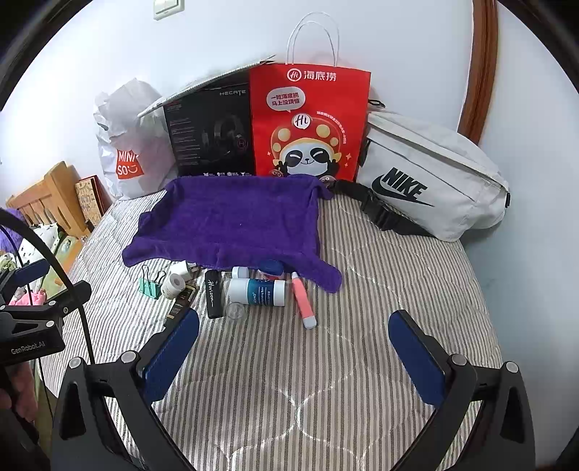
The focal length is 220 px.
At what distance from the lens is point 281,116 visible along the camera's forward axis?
38.9cm

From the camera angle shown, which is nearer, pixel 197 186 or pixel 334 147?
pixel 334 147

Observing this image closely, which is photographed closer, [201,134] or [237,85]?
[237,85]

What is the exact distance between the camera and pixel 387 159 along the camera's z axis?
39.6cm

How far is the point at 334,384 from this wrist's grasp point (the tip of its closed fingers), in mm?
172

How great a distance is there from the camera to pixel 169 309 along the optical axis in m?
0.292

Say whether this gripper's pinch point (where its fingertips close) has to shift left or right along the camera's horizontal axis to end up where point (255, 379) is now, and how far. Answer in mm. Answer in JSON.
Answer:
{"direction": "left", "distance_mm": 48}

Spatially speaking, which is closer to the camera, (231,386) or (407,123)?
(231,386)

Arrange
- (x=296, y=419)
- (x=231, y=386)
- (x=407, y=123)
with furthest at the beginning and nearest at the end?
(x=407, y=123) > (x=231, y=386) > (x=296, y=419)

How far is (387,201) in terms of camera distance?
44.1 cm

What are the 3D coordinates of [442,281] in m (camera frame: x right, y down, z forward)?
(0.264, 0.062, 0.330)

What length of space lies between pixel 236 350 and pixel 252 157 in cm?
40.0

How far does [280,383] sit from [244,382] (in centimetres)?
4.4

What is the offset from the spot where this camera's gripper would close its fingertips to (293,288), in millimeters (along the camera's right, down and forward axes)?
(-2, 24, 188)

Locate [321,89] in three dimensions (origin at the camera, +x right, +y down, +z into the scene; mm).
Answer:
(51, -297, 343)

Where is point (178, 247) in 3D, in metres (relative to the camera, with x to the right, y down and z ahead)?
(-0.189, 0.001, 0.331)

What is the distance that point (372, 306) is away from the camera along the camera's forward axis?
0.303m

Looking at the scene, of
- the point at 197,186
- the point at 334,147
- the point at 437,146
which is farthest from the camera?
the point at 197,186

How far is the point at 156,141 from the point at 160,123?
0.061 m

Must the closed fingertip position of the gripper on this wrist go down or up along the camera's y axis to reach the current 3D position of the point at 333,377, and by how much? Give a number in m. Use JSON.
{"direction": "down", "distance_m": 0.124}

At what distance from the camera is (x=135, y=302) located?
0.965ft

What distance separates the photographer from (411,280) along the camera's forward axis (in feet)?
1.093

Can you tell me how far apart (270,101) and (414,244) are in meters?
0.394

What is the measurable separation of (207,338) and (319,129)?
0.417 metres

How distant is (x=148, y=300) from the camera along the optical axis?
0.299 metres

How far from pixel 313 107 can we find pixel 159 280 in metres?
0.425

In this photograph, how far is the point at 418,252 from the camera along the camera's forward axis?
37.6 centimetres
